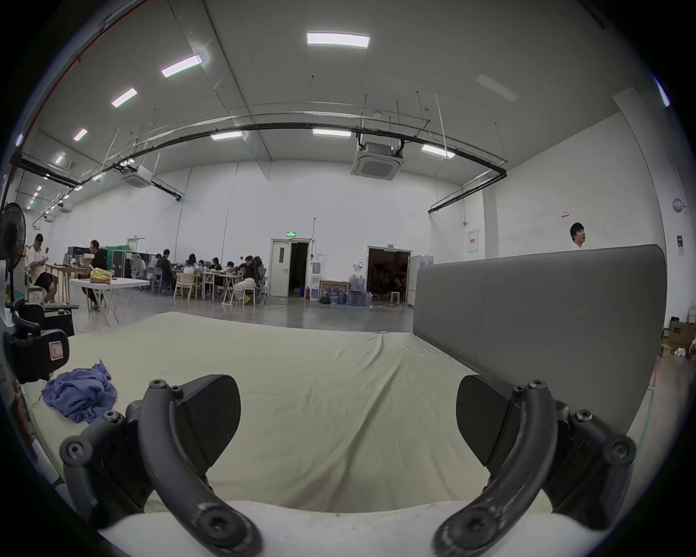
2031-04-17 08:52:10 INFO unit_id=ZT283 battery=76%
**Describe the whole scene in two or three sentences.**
A pair of dark gripper jaws reaches over a bed covered with a pale sheet, with a crumpled blue cloth on its left side and a grey padded panel on the right. Behind it is a large white-walled hall with ceiling lights, where several people sit around tables. Two doorways open in the far wall.

**Let me know the depth of the grey headboard at pixel column 528, row 320. (Unit: meters) Round it.**
0.5 meters

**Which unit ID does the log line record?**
The unit ID is ZT283.

**How far from the camera would you say the spot at column 435, row 365 is, in meters? Round it.**
0.9 meters

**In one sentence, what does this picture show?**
It shows a wide-angle view from a robotic gripper over a bed in a big indoor workspace with people in the background.

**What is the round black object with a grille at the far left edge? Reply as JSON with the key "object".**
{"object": "fan"}

